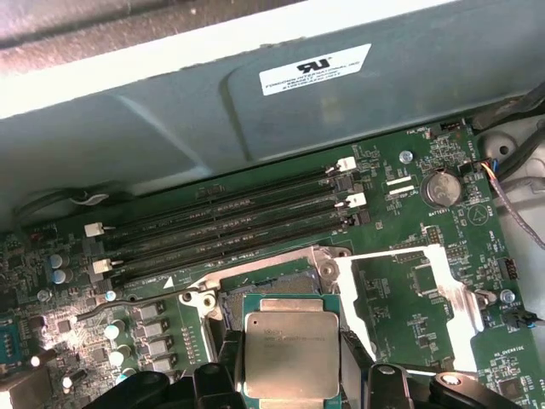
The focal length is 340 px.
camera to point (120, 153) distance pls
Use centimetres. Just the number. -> 13.3
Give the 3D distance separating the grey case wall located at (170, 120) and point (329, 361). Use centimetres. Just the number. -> 11.5
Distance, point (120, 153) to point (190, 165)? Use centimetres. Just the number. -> 4.6
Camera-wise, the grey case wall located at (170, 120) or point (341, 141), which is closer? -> grey case wall located at (170, 120)
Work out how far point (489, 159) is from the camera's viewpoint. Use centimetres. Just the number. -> 18.4
